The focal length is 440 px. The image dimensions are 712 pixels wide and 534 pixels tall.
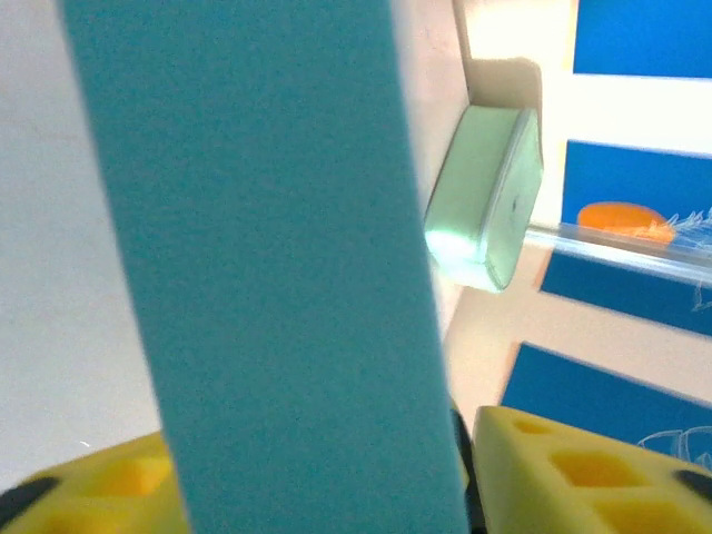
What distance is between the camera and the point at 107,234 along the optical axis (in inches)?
9.02

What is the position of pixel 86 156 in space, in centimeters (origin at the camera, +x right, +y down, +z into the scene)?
(-13.1, -5.3, 21.0)

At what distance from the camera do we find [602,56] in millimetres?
528

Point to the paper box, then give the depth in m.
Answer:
[278,278], 0.053 m

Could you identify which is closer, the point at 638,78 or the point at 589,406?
the point at 638,78

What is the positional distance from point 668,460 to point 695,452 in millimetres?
835

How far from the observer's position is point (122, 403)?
26.4cm

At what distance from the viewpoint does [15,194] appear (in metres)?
0.190

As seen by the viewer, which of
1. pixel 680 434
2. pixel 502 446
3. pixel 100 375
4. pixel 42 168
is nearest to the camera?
pixel 502 446

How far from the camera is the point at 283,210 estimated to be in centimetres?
5.2

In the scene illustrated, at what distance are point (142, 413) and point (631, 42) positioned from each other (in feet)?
2.023

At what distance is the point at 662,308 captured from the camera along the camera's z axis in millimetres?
790

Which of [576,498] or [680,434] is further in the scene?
[680,434]

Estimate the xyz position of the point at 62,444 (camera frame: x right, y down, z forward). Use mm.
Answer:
(-161, 98, 238)

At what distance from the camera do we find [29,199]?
19.5cm

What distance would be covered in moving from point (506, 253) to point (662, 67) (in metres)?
0.299

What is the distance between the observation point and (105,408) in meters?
0.255

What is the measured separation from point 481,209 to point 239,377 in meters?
0.540
